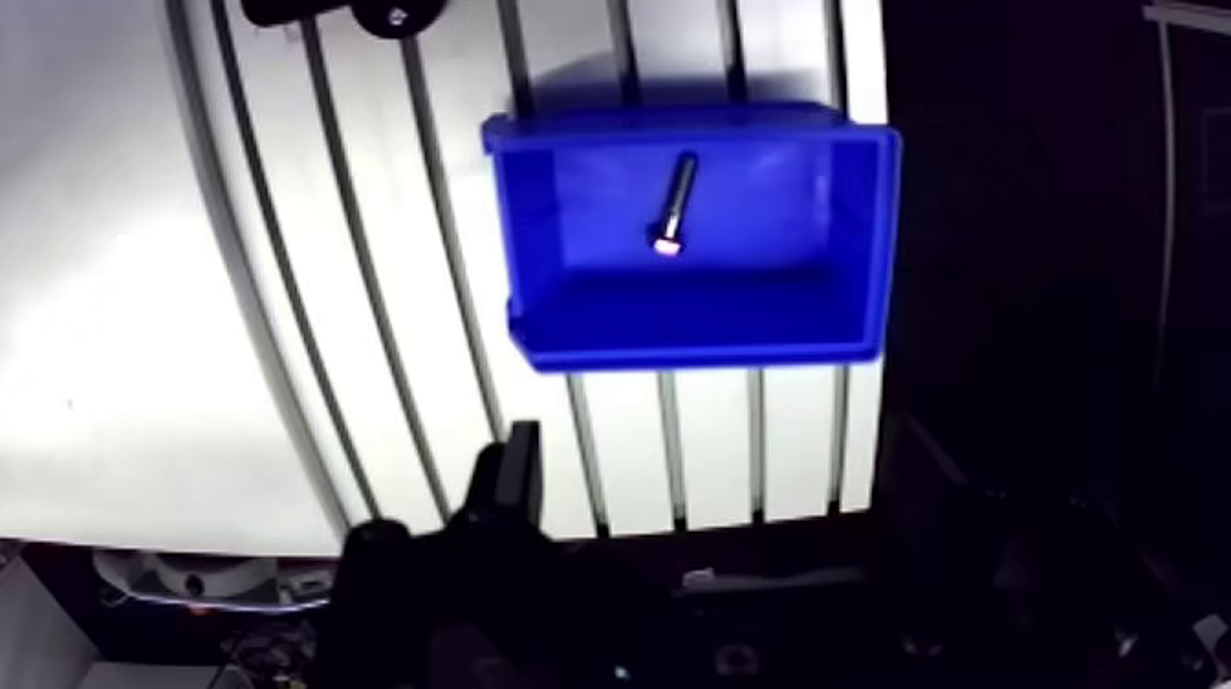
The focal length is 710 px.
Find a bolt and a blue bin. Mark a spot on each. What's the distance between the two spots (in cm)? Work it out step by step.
Bolt: pixel (669, 242), depth: about 32.8 cm
Blue bin: pixel (766, 297), depth: about 33.3 cm
Offset across the image: about 5.4 cm
Depth offset = 33.3 - 32.8 = 0.5 cm
Distance = sqrt(offset across the image^2 + depth offset^2) = sqrt(5.4^2 + 0.5^2) = 5.4 cm
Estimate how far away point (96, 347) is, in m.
0.38
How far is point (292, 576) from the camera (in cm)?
46.8
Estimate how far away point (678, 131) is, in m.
0.25
